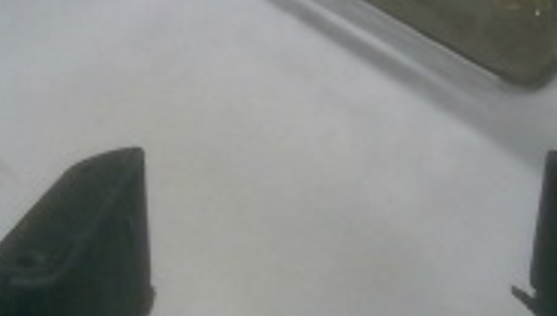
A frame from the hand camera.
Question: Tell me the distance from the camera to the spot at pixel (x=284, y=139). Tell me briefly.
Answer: Estimated at 232 mm.

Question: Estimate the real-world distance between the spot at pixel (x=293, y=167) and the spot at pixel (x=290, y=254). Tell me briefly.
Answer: I'd say 33 mm.

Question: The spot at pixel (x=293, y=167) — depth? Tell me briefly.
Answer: 225 mm or so.

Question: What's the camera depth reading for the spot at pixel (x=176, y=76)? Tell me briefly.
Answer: Estimated at 258 mm.

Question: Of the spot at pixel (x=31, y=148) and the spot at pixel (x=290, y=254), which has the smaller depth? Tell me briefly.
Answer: the spot at pixel (x=290, y=254)

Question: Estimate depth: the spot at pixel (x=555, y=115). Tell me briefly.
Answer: Somewhere near 220 mm.

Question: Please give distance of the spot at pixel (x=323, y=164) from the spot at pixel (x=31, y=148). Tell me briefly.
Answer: It comes to 112 mm.

